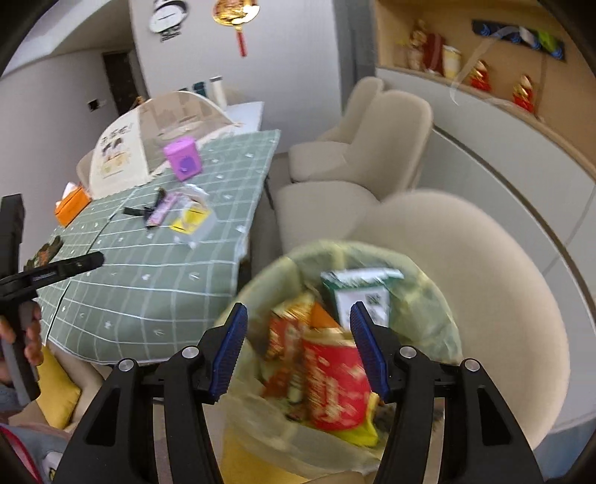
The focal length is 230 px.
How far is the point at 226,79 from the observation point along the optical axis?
1584mm

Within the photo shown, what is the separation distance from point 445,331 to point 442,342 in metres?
0.012

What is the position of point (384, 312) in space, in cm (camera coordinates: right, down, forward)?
(9.0, 6.6, 22.4)

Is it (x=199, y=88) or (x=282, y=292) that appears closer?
(x=282, y=292)

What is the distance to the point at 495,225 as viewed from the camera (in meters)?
0.162

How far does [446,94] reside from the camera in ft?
1.739

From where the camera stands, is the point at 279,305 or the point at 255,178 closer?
the point at 279,305

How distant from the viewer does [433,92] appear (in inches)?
23.34

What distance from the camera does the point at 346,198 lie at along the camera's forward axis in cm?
93.9

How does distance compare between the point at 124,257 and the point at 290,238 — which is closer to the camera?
the point at 124,257

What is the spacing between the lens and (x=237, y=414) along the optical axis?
125 millimetres

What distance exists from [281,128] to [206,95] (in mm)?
1093

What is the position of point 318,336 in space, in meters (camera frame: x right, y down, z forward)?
(0.015, 0.064, 0.162)

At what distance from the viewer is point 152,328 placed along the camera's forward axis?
10.85 inches

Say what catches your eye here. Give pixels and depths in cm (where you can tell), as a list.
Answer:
- beige chair (484, 283): 16.0 cm
- orange tissue box (73, 203)
- red packet (332, 384): 15.1 cm
- green-and-white carton (358, 287): 23.5 cm
- trash bag (432, 298): 21.0 cm

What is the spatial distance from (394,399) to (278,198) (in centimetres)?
100.8

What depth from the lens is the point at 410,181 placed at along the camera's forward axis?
62.7cm

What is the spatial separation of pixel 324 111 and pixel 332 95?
7.55 inches
